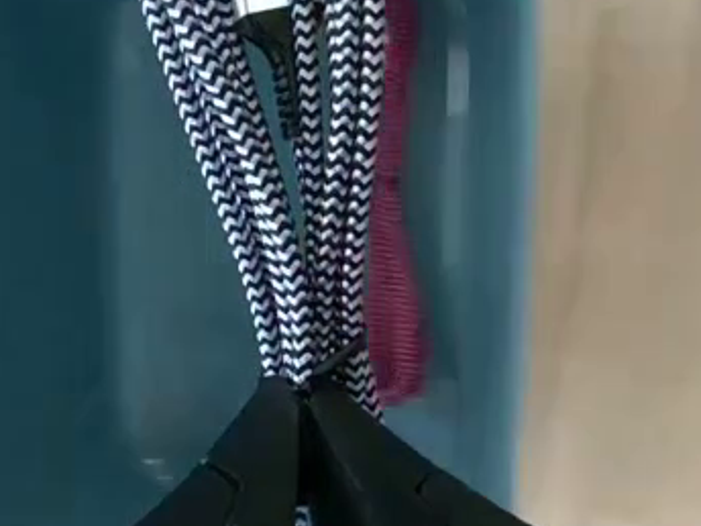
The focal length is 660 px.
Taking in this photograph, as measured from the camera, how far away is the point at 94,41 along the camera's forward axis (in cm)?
27.1

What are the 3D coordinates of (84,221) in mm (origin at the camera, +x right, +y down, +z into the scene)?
(-113, -18, 267)

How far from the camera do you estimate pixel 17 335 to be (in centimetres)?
22.2

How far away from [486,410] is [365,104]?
0.619ft

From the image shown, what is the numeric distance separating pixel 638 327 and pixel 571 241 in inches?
1.57

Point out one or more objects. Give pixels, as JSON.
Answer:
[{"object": "black-and-white braided USB cable", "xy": [270, 182]}]

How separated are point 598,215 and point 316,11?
0.191 meters

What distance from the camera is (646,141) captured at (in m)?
0.261

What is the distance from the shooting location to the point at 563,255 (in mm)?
266

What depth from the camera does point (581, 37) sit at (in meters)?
0.263

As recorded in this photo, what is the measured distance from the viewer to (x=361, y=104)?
0.101 meters

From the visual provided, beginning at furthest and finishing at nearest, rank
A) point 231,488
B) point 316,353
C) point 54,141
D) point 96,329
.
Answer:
point 96,329 > point 54,141 > point 316,353 > point 231,488

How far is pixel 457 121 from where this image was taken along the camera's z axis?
27.0cm

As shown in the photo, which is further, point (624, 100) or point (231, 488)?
point (624, 100)

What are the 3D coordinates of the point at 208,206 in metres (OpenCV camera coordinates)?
(-0.062, -0.024, 0.283)

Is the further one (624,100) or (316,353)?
(624,100)

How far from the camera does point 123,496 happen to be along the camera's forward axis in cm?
25.9

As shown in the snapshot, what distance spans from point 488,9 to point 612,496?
0.189 metres
